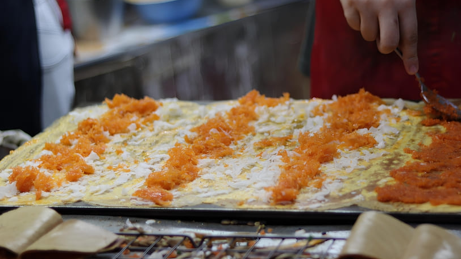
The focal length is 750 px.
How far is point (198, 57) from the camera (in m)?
1.669
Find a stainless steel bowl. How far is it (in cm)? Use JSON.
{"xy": [96, 0], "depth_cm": 155.6}
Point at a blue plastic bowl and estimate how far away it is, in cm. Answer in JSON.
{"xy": [171, 4], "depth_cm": 165.0}
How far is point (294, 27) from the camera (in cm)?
179.9
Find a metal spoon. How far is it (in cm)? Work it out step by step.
Pixel: (436, 99)
Endpoints: (394, 49), (457, 120)
Span in the image = sqrt((457 - 394)**2 + (120 - 49)**2) = 95 px
Actual span ~ 13.1 cm
Depth = focal length * actual span / span in the image = 750 * 13.1 / 95 = 103.4 cm
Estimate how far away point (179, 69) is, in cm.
165.2
